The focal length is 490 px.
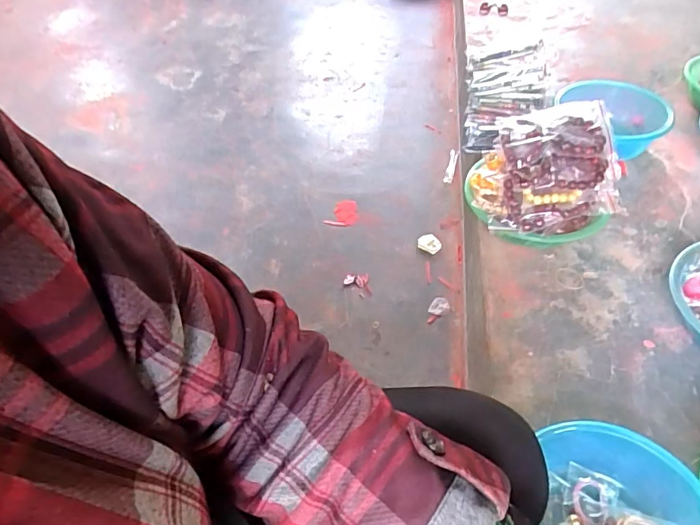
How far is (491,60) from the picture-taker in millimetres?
1045

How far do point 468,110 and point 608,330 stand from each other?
1.909 ft

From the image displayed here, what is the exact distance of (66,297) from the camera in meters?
0.18

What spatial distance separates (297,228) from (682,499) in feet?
2.84

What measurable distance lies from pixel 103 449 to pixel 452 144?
1.23 meters

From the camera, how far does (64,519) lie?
17.0 centimetres

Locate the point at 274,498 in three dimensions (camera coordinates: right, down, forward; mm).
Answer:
(-43, 135, 277)

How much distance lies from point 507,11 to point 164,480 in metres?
1.52

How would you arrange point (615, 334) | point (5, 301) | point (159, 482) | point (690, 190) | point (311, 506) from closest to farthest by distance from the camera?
point (5, 301), point (159, 482), point (311, 506), point (615, 334), point (690, 190)

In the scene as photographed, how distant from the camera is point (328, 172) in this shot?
4.285 ft

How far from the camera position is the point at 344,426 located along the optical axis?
0.28 m

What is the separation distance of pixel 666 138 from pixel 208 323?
42.73 inches

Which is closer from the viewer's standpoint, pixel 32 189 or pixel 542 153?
pixel 32 189

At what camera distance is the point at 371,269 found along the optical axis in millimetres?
1055

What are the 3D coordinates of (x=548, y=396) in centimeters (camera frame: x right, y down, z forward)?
(26.9, 18.1, 63.5)

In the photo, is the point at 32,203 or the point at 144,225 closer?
the point at 32,203

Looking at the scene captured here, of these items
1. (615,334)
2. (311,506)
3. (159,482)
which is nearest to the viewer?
(159,482)

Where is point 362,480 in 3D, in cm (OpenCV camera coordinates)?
(0.8, 12.2, 26.9)

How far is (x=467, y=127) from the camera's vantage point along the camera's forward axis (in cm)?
102.0

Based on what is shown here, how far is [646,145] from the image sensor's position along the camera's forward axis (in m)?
0.95

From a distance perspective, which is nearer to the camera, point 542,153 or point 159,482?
point 159,482

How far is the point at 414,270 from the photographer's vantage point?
104.3 cm

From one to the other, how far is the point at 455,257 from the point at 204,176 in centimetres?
74.4
